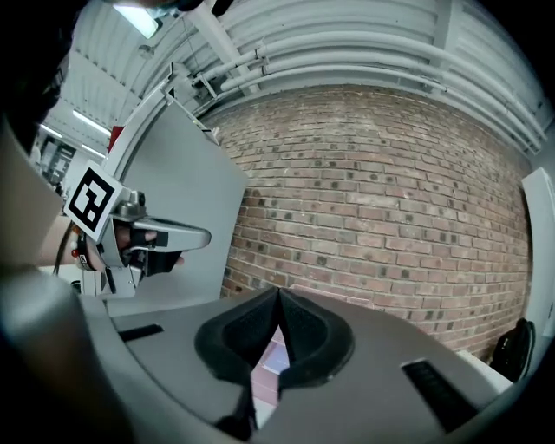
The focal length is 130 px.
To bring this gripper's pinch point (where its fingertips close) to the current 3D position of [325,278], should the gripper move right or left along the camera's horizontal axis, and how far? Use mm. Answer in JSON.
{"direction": "right", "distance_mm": 197}

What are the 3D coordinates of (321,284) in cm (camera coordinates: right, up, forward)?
(17.3, -25.9, 50.2)

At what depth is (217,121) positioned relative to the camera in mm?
1154

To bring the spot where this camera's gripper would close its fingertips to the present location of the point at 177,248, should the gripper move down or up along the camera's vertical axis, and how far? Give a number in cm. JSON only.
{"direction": "up", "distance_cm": 2.1}

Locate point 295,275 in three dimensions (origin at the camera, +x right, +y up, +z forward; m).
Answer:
(0.068, -0.231, 0.548)

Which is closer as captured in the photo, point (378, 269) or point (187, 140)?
point (187, 140)

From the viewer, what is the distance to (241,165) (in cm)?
81.5

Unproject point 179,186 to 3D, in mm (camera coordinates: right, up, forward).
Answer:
(-312, 115, 344)

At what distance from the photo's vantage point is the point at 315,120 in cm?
70.6

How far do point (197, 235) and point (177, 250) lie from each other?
0.032 meters

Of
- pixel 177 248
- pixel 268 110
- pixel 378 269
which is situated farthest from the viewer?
pixel 268 110

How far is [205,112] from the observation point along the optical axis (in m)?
1.282

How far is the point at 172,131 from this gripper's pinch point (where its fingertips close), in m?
0.474

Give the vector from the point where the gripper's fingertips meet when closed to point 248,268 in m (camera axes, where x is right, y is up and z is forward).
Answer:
(-0.150, -0.177, 0.524)

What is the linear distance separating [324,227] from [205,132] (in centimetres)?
60.1

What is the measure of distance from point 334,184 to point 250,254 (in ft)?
1.761

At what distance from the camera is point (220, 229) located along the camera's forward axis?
1.796 ft

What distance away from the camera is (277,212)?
25.34 inches

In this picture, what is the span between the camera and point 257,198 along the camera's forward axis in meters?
0.707

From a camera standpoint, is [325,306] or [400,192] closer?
[325,306]

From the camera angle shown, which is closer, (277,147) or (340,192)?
(340,192)

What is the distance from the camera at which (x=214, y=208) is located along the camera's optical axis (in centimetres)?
49.8

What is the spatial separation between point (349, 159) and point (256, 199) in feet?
1.749

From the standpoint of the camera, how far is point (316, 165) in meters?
0.631

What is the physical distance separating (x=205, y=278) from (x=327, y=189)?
67.7 cm

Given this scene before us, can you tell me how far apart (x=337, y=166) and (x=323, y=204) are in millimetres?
213

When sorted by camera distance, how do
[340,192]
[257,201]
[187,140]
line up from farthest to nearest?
1. [257,201]
2. [340,192]
3. [187,140]
